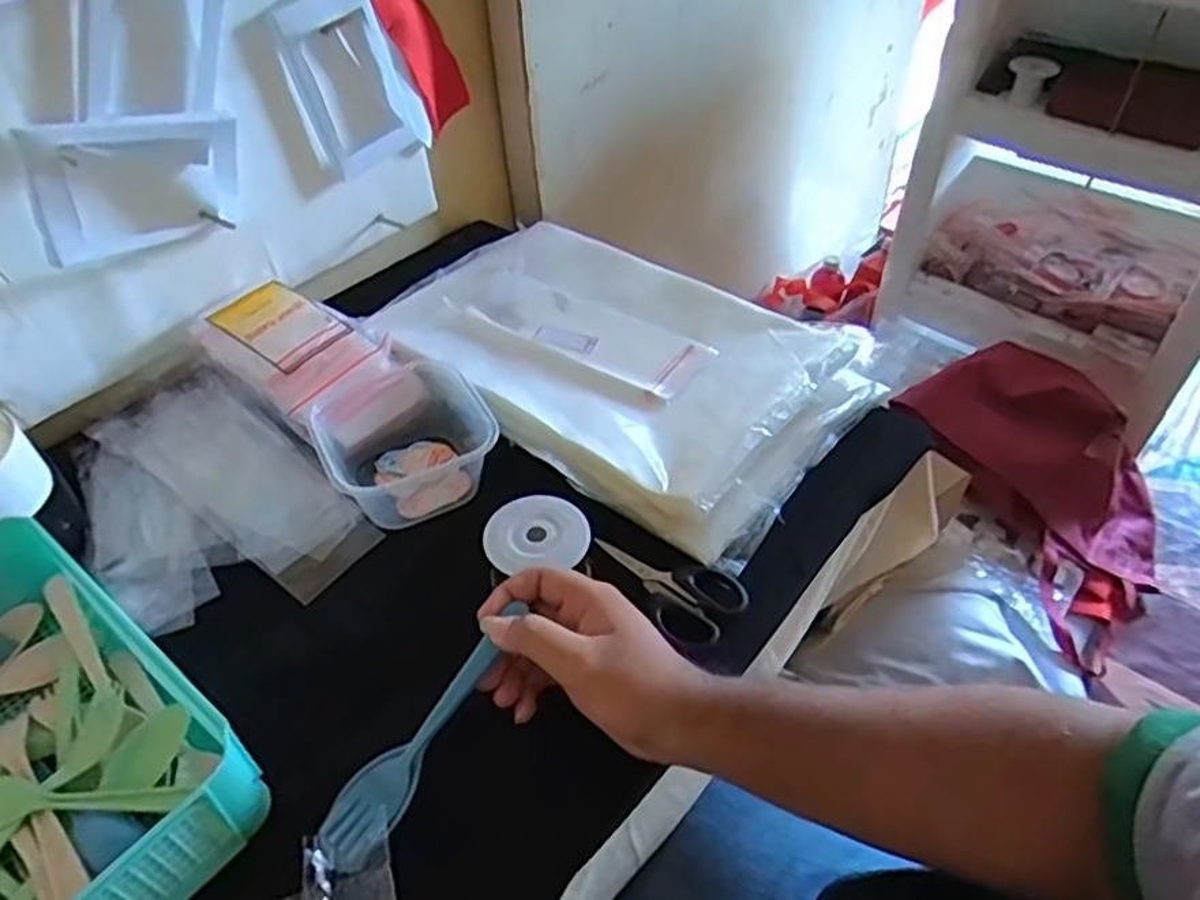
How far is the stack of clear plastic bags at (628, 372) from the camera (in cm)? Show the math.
Endpoints: (433, 274), (798, 483)
True span ≈ 35.6 cm
Span in pixels = √((798 − 433)² + (483 − 274)²) = 421 px
Focal length ≈ 790 px
Distance = focal length × true span ÷ span in pixels = 790 × 35.6 ÷ 421 = 66.8 cm
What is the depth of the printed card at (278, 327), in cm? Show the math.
Endpoints: (206, 317), (350, 329)
True span ≈ 11.6 cm
Span in pixels = √((350 − 206)² + (329 − 317)²) = 144 px
Distance = focal length × true span ÷ span in pixels = 790 × 11.6 ÷ 144 = 63.6 cm
